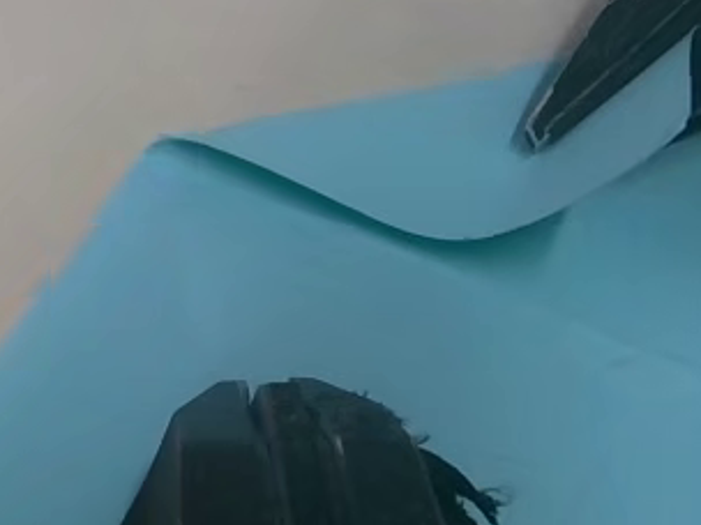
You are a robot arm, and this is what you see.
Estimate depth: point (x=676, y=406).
10.8 cm
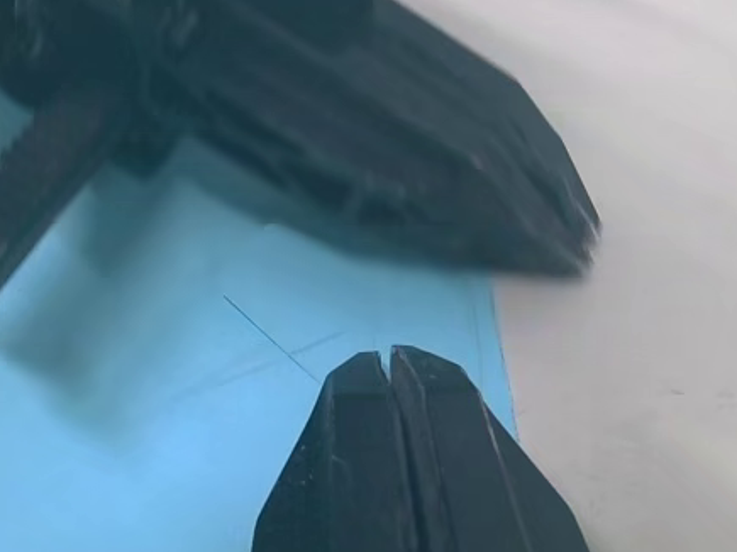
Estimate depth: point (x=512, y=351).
10.8 cm
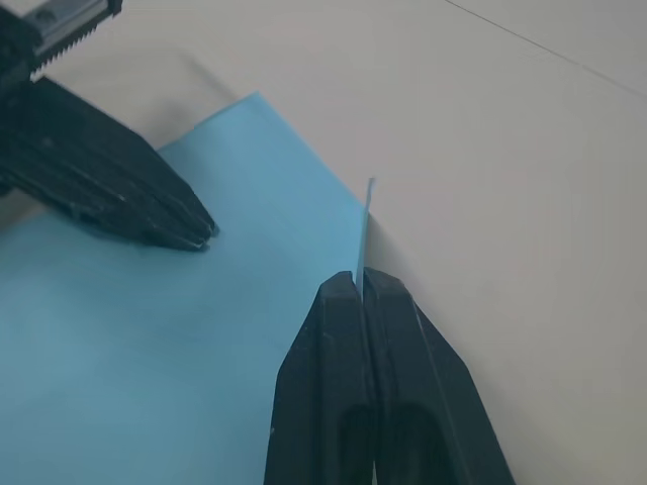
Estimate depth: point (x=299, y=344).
7.1 cm
